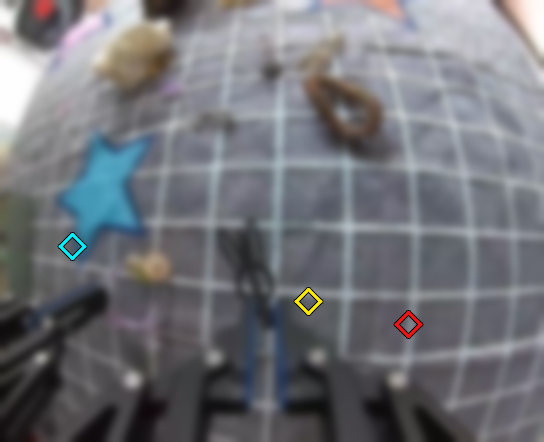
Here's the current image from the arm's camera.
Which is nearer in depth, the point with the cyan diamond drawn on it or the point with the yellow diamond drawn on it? The point with the yellow diamond drawn on it.
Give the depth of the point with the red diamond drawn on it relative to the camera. 135 millimeters.
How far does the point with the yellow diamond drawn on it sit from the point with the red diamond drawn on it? 64 millimeters.
